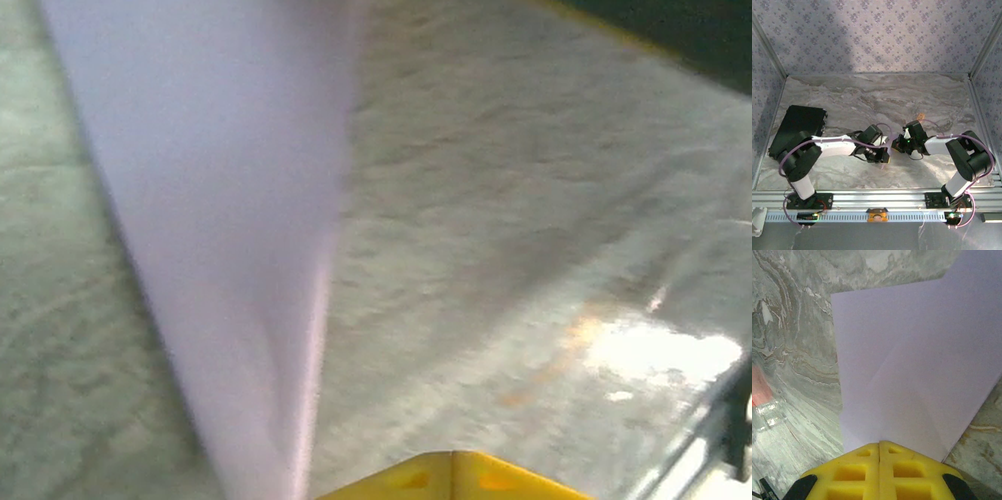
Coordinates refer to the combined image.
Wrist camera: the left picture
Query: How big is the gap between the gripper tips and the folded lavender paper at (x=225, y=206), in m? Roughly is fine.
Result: 0.06 m
